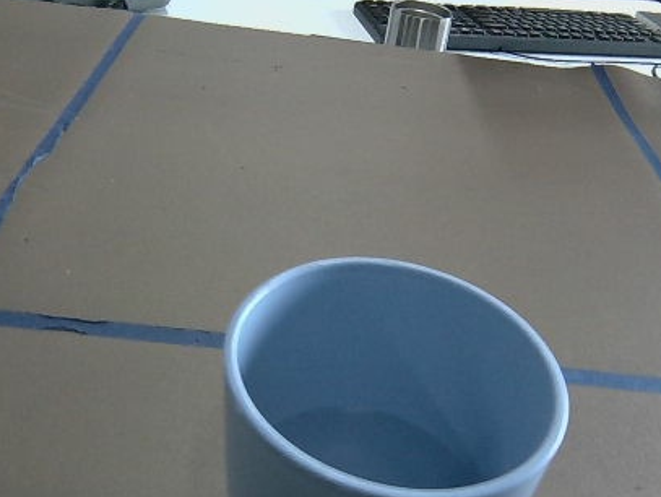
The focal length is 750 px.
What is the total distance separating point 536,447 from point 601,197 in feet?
1.12

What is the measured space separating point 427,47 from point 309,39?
11.5 centimetres

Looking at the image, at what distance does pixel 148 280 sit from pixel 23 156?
0.14m

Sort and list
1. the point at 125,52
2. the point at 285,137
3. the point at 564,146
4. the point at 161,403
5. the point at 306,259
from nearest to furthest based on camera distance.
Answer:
the point at 161,403
the point at 306,259
the point at 285,137
the point at 564,146
the point at 125,52

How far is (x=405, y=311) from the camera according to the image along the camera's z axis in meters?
0.21

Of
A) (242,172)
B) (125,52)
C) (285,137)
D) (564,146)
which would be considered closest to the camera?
(242,172)

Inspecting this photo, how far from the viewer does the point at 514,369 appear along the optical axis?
0.622ft

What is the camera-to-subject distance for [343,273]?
0.662 ft

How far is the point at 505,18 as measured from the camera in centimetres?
106.0

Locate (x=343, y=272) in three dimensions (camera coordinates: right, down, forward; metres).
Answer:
(0.003, 0.006, 0.201)

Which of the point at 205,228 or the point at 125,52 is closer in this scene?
the point at 205,228

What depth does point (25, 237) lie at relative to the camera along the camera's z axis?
368 mm

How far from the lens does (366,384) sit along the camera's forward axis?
0.22 metres

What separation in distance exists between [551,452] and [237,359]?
0.07 meters

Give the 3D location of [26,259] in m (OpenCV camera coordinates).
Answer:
(-0.144, 0.005, 0.355)

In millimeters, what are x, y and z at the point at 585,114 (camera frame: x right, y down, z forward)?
(198, -104, 591)

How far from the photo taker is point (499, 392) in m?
0.19

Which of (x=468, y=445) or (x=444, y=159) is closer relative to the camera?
(x=468, y=445)

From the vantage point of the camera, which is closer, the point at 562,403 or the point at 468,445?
the point at 562,403

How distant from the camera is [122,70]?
21.65 inches

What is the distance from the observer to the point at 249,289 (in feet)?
1.17

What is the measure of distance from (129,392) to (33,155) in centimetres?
20.3

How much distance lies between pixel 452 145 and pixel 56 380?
1.044 ft
